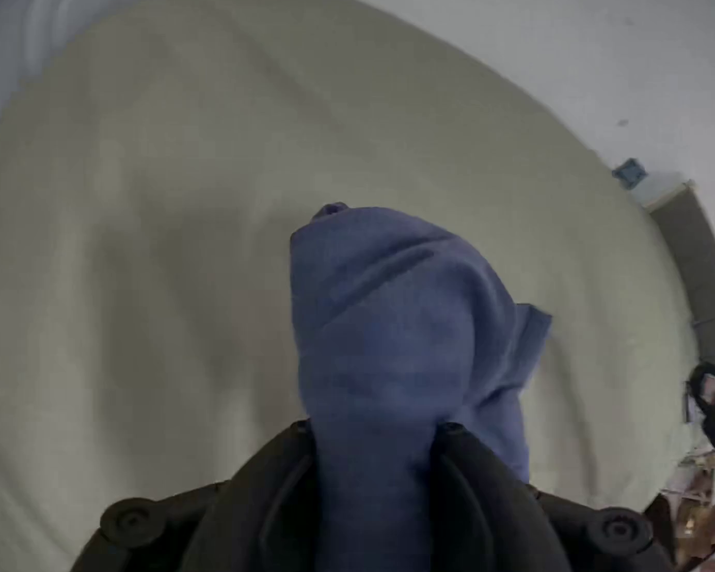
Between the surface at [606, 152] and the surface at [594, 215], which is nearer the lens?
Answer:
I'd say the surface at [594, 215].
If you measured from the camera, would the surface at [483, 144] or the surface at [400, 169] be closer?
Answer:
Looks like the surface at [400, 169].
Need depth of the surface at [571, 346] from the camera. Measure in millimetres. Roughly is fine.
Answer:
266 millimetres or so.
At what distance from the camera does the surface at [417, 139] appear? Measure in millimetres. Roughly is fine.
Answer:
289 millimetres.
